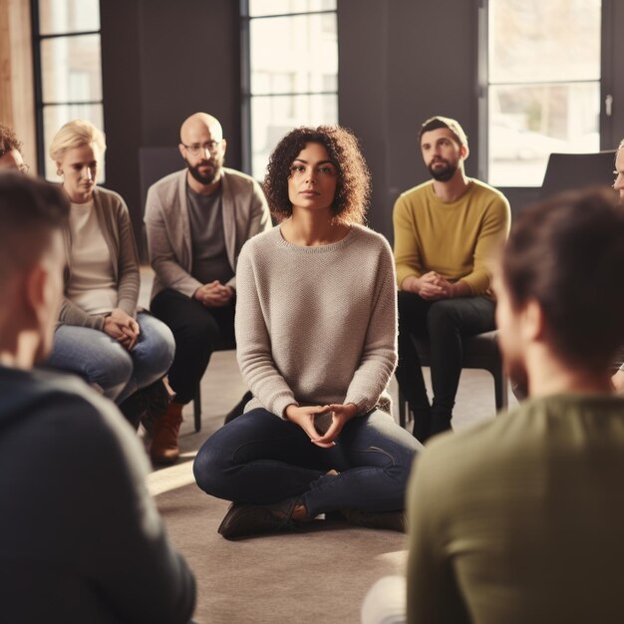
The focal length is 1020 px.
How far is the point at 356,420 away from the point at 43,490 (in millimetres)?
1870

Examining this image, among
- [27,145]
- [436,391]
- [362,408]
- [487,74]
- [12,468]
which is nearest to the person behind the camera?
[12,468]

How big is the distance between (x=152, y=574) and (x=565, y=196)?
23.0 inches

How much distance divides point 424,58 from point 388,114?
1.48 ft

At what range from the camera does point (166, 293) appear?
3.84 meters

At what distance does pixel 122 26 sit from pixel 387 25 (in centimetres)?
229

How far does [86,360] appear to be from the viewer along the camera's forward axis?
3195 mm

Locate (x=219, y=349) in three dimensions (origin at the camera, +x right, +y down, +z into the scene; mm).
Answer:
(-343, 139, 3805)

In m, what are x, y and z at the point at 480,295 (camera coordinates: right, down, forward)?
(0.62, -0.06, 3.73)

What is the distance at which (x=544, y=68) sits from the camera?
260 inches

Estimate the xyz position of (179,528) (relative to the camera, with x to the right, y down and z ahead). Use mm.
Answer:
(-373, 612, 2885)

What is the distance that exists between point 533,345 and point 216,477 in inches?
71.9

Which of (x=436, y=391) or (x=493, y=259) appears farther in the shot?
(x=436, y=391)

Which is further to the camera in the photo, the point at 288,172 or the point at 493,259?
the point at 288,172

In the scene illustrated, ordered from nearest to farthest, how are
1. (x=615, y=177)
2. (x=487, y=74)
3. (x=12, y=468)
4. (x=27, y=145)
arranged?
(x=12, y=468) → (x=615, y=177) → (x=487, y=74) → (x=27, y=145)

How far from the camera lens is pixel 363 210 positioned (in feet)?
10.0

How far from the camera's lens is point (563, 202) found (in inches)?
40.4

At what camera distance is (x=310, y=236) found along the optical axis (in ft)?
9.59

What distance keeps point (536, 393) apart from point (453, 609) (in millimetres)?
254

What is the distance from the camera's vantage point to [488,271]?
12.3 ft

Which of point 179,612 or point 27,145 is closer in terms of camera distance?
point 179,612

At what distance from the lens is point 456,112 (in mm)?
6723

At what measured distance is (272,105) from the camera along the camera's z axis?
7824 millimetres
